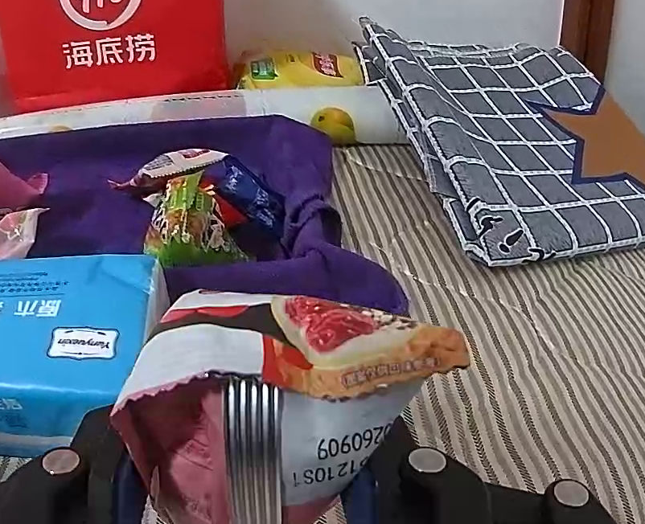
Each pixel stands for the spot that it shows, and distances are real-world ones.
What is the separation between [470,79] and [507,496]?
0.46m

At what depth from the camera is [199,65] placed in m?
0.43

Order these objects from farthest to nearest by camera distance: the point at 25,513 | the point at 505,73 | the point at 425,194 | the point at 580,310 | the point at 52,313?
the point at 505,73, the point at 425,194, the point at 580,310, the point at 52,313, the point at 25,513

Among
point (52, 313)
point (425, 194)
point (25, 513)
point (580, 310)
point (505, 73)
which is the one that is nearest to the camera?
point (25, 513)

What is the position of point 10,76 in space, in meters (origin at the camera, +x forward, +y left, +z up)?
(0.404, 0.311, 0.190)

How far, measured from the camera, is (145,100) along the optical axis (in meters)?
0.41

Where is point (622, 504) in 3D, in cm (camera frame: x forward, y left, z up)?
(18.3, -14.8, -11.4)

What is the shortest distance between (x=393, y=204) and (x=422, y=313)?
0.12 meters

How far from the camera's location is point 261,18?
0.53m

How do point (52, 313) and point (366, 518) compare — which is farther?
point (52, 313)

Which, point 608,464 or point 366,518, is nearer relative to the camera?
point 366,518

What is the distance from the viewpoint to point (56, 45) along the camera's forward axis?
1.295 ft

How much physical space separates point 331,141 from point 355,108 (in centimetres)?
3.8

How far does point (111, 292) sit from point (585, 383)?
0.25 metres

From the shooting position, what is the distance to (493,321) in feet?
0.92

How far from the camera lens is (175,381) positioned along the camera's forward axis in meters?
0.07

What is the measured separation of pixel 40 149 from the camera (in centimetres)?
37.8

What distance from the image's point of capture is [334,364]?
76 mm

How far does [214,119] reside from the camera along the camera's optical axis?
1.327 feet

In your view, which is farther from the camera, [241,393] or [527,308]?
[527,308]

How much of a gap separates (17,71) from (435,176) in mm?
410

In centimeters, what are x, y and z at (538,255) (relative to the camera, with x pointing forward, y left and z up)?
(30.5, -14.3, 0.3)

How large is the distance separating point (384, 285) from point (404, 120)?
7.80 inches
